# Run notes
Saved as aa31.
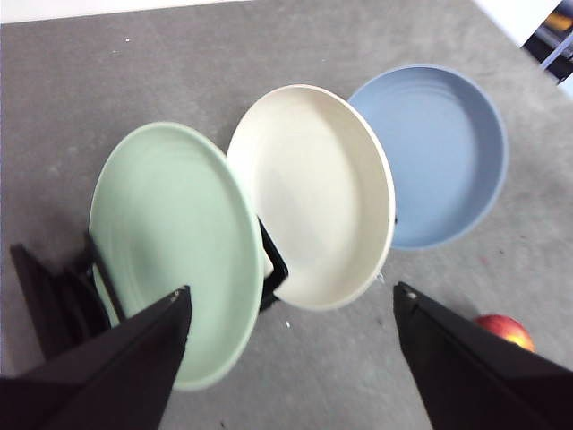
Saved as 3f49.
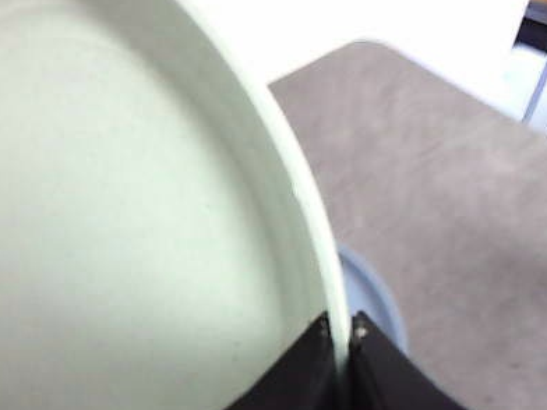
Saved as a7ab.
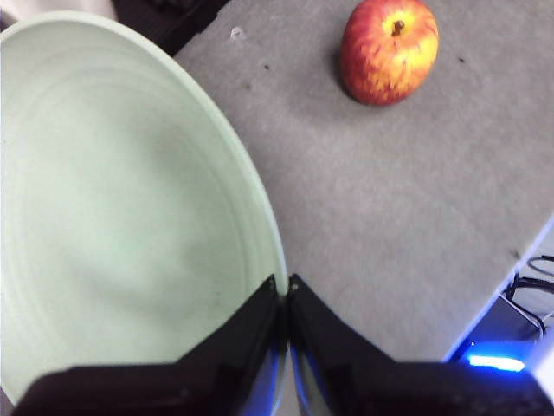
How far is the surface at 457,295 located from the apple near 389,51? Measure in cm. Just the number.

18.5

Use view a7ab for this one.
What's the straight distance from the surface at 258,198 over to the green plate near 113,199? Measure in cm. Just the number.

8.8

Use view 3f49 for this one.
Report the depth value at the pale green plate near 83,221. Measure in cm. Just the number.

17.5

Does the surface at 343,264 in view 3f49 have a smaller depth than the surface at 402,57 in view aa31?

Yep.

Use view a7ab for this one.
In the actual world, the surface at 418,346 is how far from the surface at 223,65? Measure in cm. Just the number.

28.4

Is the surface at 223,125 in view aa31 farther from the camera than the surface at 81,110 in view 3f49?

Yep.

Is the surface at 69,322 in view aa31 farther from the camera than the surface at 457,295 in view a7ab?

Yep.

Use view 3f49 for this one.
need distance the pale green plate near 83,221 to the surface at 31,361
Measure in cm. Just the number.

4.8

